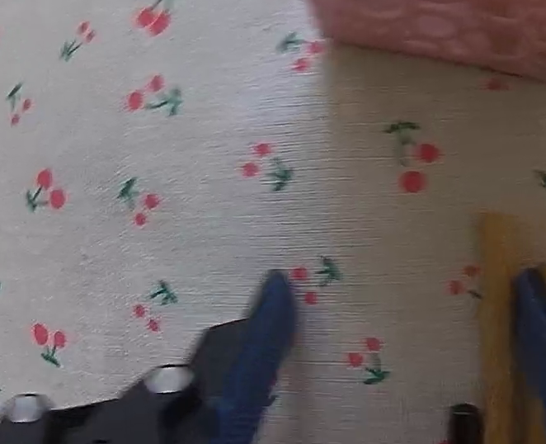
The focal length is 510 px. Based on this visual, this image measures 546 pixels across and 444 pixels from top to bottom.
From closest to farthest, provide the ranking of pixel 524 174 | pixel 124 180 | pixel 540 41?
1. pixel 540 41
2. pixel 524 174
3. pixel 124 180

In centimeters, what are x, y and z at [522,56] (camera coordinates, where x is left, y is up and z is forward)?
(-5.9, 3.9, 10.6)

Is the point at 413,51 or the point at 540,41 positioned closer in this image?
the point at 540,41

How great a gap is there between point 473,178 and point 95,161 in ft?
0.351

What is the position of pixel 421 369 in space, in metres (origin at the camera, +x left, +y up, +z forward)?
(-0.035, -0.037, 0.119)

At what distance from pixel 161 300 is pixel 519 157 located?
0.102m

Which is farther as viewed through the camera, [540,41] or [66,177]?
[66,177]

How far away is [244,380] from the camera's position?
0.292 feet

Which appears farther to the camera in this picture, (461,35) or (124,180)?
(124,180)

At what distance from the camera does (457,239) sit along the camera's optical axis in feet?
0.392

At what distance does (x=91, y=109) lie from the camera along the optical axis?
0.148m

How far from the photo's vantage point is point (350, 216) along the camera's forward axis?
12.7 centimetres

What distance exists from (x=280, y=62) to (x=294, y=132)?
0.021 m

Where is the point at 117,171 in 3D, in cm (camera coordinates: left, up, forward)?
(4.6, 1.3, 14.3)

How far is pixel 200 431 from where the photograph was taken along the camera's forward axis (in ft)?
0.255

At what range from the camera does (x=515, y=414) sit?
110 mm

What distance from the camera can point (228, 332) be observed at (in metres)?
0.100

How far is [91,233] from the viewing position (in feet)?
0.472

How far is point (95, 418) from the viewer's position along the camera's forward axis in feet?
0.264

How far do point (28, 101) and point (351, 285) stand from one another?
4.73 inches

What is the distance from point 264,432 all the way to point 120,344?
0.046 meters

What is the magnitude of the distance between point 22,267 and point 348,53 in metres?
0.120

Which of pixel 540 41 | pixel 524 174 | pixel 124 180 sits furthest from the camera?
pixel 124 180
